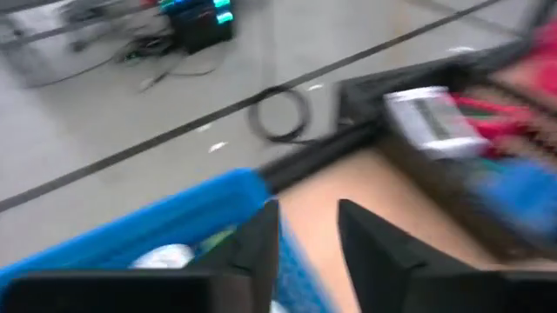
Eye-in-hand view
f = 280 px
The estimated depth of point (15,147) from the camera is 155.7 centimetres.
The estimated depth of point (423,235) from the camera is 19.7 centimetres.
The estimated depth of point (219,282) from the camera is 3.9 centimetres.
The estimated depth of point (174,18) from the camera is 200.2 centimetres.
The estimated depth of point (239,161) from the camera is 141.0 centimetres.
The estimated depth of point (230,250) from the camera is 6.6 centimetres.
